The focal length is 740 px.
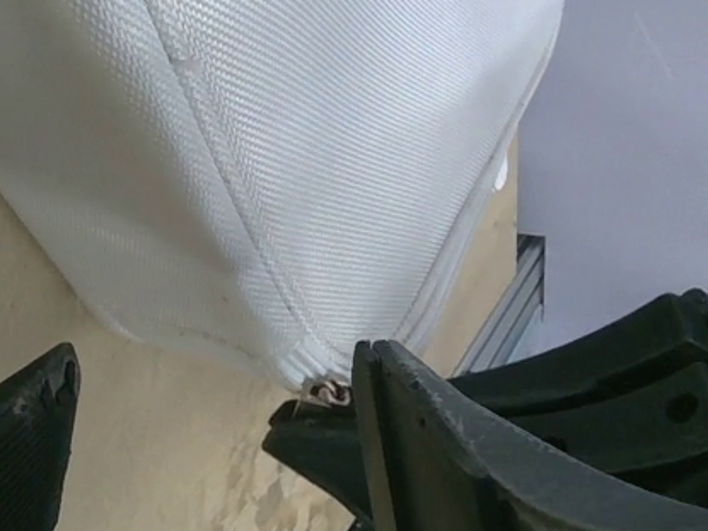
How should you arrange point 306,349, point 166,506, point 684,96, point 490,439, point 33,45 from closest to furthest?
point 490,439 → point 33,45 → point 306,349 → point 166,506 → point 684,96

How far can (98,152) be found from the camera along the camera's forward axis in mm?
160

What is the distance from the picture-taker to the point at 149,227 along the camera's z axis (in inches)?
6.88

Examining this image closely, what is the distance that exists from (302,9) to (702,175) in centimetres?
57.2

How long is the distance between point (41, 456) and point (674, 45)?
62.1 centimetres

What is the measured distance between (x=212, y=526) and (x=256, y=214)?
210 millimetres

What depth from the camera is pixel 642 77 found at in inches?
24.99

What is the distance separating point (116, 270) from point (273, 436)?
0.067 m

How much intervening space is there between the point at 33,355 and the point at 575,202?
1.947ft

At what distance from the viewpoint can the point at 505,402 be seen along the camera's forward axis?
0.695 feet

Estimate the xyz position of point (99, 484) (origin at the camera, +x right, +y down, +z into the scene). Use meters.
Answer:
(-0.093, 0.079, 0.261)

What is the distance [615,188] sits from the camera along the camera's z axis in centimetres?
69.7

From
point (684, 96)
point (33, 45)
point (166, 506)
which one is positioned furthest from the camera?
point (684, 96)

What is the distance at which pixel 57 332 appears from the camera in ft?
0.757

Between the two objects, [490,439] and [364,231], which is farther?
[364,231]

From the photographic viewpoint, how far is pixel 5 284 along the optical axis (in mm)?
210

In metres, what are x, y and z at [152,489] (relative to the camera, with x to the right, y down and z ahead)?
(-0.081, 0.089, 0.288)

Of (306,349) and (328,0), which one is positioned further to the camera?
(306,349)

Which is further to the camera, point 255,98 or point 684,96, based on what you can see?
point 684,96

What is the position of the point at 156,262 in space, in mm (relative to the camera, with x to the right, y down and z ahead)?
(-52, -1, 186)

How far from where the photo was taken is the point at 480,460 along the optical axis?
9.2cm

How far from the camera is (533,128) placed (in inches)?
27.59

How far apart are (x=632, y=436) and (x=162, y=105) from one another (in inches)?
5.32
